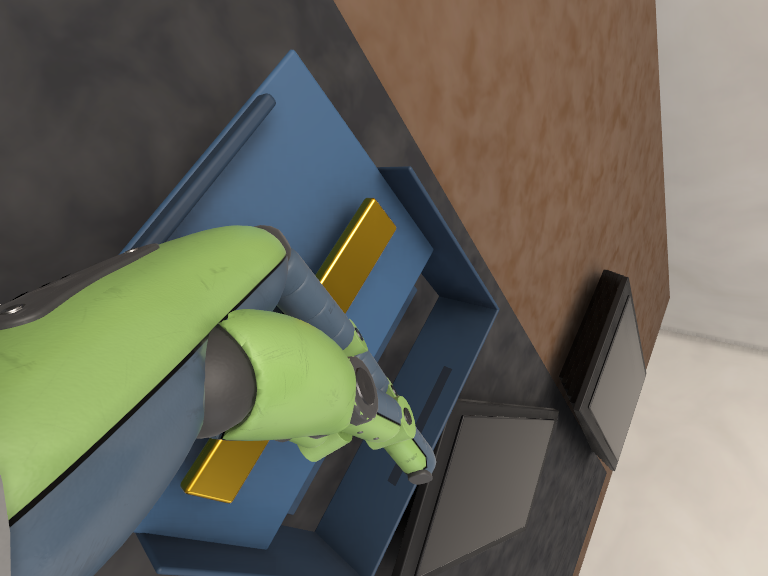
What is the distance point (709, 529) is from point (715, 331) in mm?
821

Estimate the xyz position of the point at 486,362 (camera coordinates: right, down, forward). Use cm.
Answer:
(13.3, 9.7, 53.0)

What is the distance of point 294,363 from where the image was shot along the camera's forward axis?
0.283 ft

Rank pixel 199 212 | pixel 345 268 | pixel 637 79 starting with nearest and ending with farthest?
pixel 199 212 → pixel 345 268 → pixel 637 79

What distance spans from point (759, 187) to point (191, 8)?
1.525 meters

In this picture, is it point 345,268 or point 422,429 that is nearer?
point 345,268

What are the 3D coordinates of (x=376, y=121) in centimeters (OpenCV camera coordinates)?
(-0.6, -13.1, 32.0)

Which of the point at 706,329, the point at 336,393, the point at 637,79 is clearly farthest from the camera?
the point at 706,329

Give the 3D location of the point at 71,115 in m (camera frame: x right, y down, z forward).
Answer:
(-0.143, -0.079, 0.187)

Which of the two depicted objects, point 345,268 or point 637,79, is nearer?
point 345,268

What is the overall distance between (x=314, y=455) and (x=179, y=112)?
0.629 ft

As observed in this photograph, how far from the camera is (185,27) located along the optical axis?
214 mm

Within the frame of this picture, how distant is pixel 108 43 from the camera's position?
192 mm

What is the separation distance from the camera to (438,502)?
0.423 m

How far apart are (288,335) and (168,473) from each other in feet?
0.111

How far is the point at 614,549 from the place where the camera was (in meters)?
1.688

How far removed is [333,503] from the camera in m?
0.313

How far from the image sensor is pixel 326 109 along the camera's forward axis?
0.681ft

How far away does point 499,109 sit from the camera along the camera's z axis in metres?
0.463

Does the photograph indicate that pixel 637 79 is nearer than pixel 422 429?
No

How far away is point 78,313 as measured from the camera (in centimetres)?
6.1

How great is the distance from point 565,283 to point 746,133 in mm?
820

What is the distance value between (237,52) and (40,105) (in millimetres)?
103
